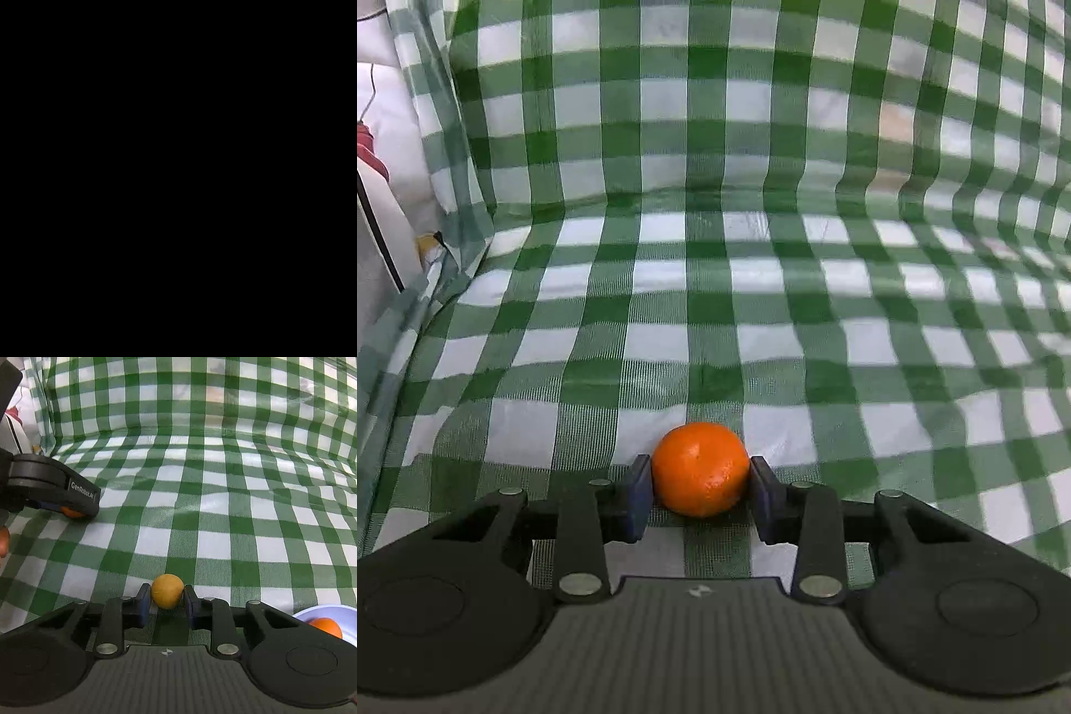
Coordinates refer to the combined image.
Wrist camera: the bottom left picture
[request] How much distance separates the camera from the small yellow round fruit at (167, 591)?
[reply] Looks like 13.3 centimetres.
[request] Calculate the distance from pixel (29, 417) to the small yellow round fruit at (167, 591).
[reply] Straight line: 42.4 centimetres.
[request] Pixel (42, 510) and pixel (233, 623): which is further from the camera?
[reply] Looks like pixel (42, 510).
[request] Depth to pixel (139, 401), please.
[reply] That's 32.3 centimetres.
